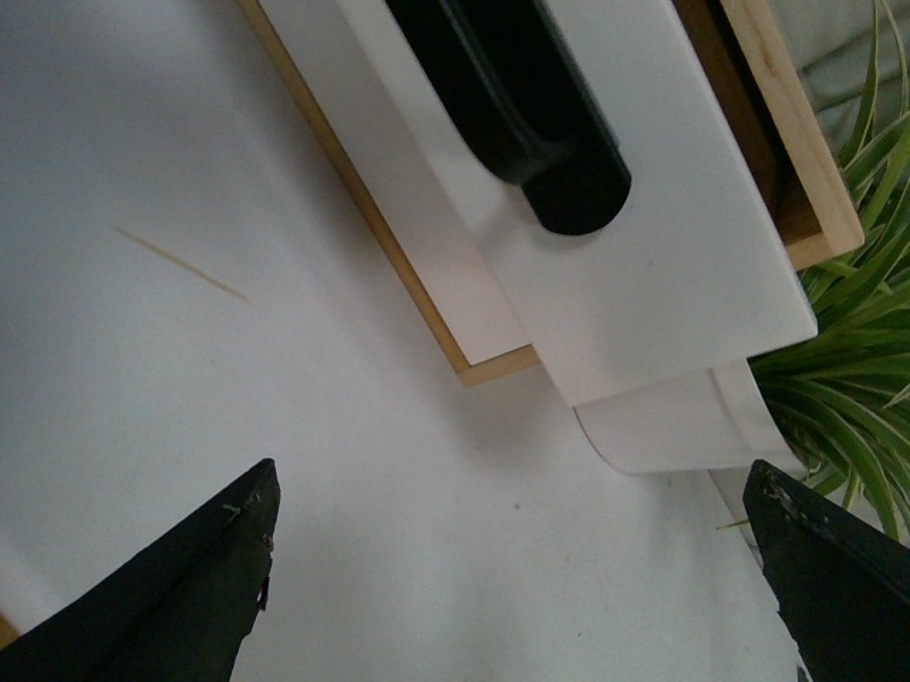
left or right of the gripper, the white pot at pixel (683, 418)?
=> right
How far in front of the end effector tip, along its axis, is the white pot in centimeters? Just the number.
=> 22.1
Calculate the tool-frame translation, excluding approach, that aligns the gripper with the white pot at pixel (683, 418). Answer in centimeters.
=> 14.0 right; 15.5 down
